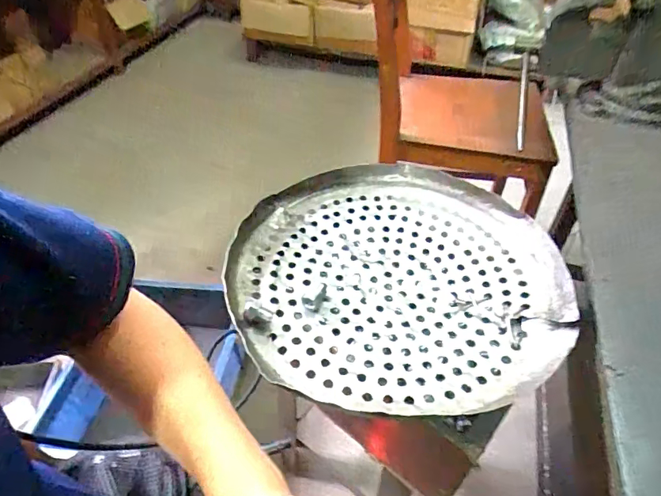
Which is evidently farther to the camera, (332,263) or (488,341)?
(332,263)

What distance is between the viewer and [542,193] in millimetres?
992

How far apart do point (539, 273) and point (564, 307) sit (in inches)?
2.85

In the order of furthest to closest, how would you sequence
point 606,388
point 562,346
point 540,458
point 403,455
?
point 540,458 > point 403,455 > point 562,346 > point 606,388

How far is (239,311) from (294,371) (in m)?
0.10

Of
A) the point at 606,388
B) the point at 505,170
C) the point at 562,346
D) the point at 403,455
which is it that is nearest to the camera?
the point at 606,388

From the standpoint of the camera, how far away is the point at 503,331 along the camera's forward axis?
0.51 m

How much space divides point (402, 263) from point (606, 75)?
1.810 feet

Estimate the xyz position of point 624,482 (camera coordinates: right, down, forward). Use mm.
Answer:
(230, 183, 356)

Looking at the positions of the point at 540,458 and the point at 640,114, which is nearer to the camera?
the point at 640,114

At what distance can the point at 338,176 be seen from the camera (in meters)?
0.70

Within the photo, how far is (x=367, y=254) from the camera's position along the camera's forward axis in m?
0.61

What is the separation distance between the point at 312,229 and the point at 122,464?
34.4 cm

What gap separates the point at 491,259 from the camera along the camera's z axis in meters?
0.59

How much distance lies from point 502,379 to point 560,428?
20.14 inches

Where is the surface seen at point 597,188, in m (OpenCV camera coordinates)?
(0.388, -0.086, 0.668)

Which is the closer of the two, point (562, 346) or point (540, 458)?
point (562, 346)

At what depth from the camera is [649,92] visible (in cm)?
75.4

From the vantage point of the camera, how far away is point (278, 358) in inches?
18.56

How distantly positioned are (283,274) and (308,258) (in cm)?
5.0

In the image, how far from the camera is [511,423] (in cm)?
106.4

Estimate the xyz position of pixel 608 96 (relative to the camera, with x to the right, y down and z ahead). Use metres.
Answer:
(0.480, -0.262, 0.795)

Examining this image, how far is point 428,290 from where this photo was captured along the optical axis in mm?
568
